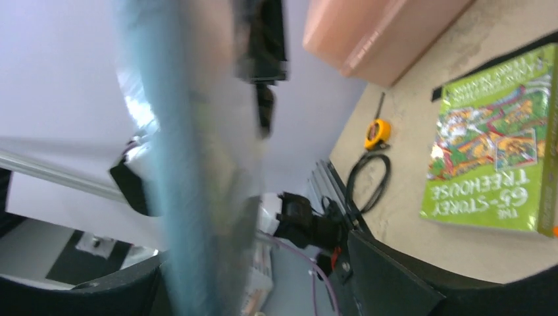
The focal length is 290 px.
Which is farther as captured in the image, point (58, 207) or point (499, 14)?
point (58, 207)

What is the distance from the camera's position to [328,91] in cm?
76.0

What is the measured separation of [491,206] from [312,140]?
0.551 metres

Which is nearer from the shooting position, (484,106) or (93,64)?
(484,106)

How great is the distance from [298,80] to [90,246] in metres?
1.140

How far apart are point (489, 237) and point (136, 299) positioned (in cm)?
35.7

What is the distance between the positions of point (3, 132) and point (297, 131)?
0.762m

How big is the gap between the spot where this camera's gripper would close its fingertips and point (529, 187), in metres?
0.264

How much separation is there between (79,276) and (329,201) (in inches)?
44.55

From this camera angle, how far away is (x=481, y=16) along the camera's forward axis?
43.4 cm

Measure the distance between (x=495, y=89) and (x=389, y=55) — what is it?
0.237 metres

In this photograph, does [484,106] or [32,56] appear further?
[32,56]

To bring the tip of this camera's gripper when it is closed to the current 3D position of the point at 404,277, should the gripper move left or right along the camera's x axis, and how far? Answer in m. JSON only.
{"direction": "right", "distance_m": 0.038}

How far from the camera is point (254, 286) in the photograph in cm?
84.6

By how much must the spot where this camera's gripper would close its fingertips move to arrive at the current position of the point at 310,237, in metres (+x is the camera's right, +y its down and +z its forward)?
(0.052, 0.109, 0.401)

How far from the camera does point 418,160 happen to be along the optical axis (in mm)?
456

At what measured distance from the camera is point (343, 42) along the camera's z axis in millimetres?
532

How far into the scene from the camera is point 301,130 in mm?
803

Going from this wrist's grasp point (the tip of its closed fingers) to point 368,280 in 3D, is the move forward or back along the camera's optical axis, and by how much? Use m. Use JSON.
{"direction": "back", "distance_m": 0.029}

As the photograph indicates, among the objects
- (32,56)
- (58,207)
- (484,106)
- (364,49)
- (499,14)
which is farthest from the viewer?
(58,207)

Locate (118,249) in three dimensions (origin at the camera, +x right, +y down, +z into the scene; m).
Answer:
(-0.728, 0.383, 1.241)

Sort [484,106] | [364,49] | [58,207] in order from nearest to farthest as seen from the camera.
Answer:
[484,106] < [364,49] < [58,207]

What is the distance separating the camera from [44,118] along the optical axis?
2.351ft

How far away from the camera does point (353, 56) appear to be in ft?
1.792

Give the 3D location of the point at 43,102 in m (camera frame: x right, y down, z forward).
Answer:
(-0.599, -0.147, 0.700)

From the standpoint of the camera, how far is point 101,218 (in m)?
1.053

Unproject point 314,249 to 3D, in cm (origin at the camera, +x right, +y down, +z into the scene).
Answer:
(7.4, 21.2, 68.6)
